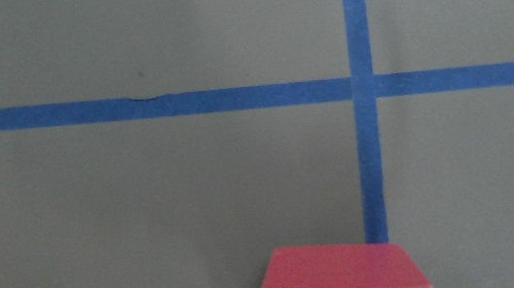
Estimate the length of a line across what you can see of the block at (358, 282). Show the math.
Actual size ≈ 5.0 cm
Opposite edges: (263, 282), (428, 282)
Size in the image = 428 - 263 = 165 px
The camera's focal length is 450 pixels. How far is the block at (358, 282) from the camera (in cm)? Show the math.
Distance = focal length × actual size / size in the image = 450 × 5.0 / 165 = 13.6 cm
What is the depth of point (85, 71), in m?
0.20
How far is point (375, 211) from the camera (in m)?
0.19
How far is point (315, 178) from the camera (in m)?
0.20
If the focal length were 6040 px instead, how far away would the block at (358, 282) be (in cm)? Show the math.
Distance = focal length × actual size / size in the image = 6040 × 5.0 / 165 = 183.0 cm
